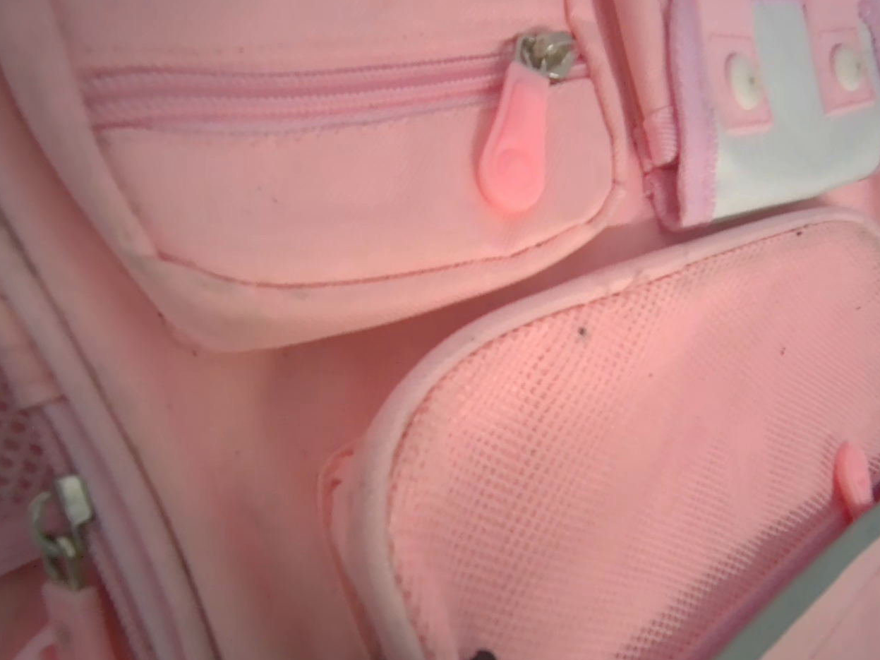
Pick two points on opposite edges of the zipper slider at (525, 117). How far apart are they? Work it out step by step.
Actual span ~ 4.1 cm
Endpoints: (502, 210), (547, 31)
Span in the image = sqrt((547 - 502)**2 + (210 - 31)**2) = 185 px
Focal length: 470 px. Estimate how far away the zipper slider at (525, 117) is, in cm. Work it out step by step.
Distance = focal length * actual span / span in the image = 470 * 4.1 / 185 = 10.4 cm
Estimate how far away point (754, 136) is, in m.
0.14
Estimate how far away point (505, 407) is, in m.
0.09
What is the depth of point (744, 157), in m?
0.13
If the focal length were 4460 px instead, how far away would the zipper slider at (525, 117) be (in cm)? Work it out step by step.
Distance = focal length * actual span / span in the image = 4460 * 4.1 / 185 = 98.8 cm
